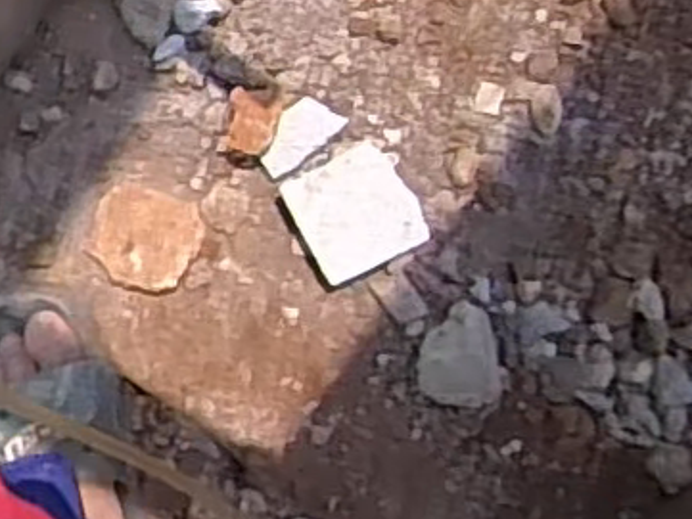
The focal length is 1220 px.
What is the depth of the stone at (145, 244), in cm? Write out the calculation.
Endpoints: (89, 217), (199, 254)
Actual size ≈ 7.4 cm
Size in pixels = √((199 − 89)² + (254 − 217)²) = 116 px
Distance from the camera = focal length × actual size / size in pixels = 1220 × 7.4 / 116 = 77.8 cm
